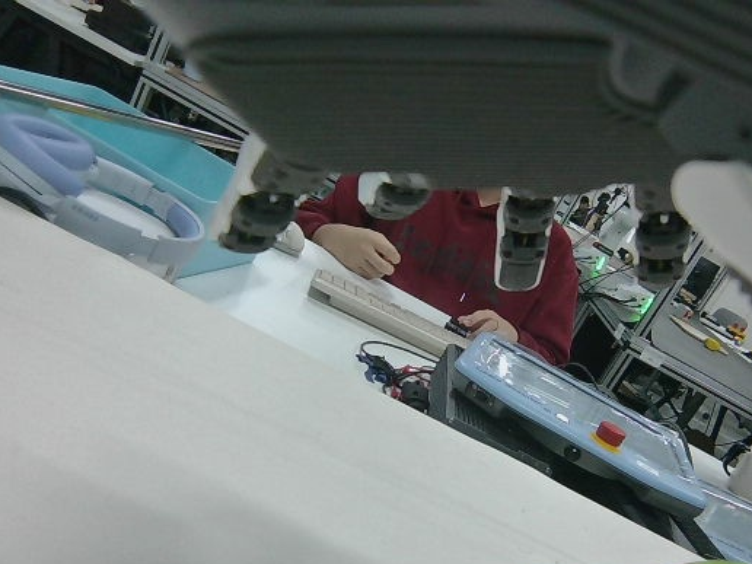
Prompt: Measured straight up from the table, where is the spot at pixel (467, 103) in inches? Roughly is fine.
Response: 9 in

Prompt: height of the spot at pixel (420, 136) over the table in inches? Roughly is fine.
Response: 8 in

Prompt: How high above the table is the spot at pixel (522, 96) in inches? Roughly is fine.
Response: 9 in

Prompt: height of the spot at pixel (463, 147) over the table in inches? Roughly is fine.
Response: 9 in

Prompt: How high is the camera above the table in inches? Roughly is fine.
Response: 9 in

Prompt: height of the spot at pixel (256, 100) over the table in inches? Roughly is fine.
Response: 8 in

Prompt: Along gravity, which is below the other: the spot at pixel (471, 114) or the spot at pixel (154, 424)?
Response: the spot at pixel (154, 424)

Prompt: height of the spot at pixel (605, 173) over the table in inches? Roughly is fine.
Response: 9 in

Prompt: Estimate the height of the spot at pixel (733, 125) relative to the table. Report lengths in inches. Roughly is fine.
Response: 9 in

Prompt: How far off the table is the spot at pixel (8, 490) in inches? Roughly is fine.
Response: 0 in

